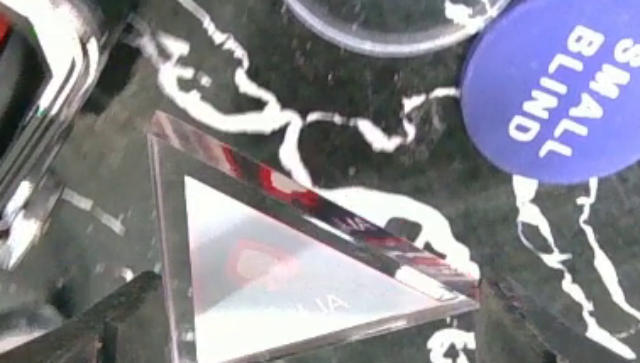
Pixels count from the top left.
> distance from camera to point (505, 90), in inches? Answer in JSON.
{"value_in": 6}
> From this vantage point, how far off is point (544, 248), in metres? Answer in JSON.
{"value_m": 0.18}
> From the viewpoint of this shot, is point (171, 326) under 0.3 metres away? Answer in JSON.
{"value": true}
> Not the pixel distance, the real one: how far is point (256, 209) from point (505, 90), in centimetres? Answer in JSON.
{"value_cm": 6}
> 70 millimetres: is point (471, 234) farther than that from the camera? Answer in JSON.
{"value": true}
